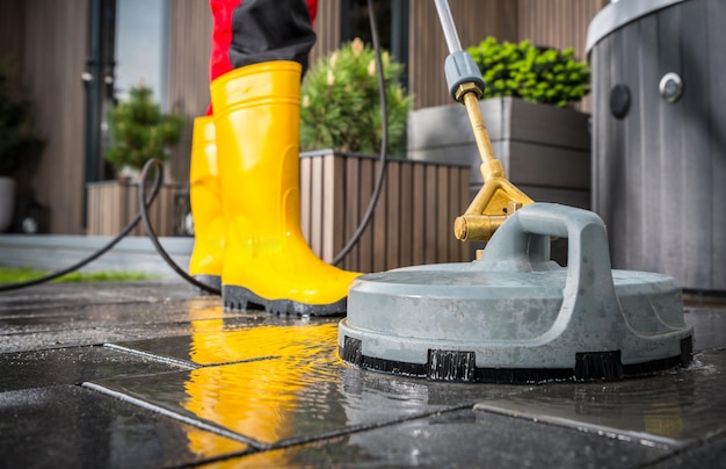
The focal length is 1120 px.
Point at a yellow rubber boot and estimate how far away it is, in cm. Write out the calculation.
Position in the image: (267, 197)
Edges: (248, 65), (285, 311)
Apparent size = sqrt((285 - 248)**2 + (311 - 65)**2) = 249 px
True size ~ 35.4 cm
Distance from the camera = focal length * true size / apparent size = 1120 * 35.4 / 249 = 159.2 cm
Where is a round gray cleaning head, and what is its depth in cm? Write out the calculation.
Position in the image: (520, 311)
Edges: (342, 322), (680, 304)
Apparent size = sqrt((680 - 342)**2 + (322 - 304)**2) = 338 px
True size ~ 33.6 cm
Distance from the camera = focal length * true size / apparent size = 1120 * 33.6 / 338 = 111.3 cm
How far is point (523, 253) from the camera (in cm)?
118.3
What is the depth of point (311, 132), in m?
2.344
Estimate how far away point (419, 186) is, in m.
2.208
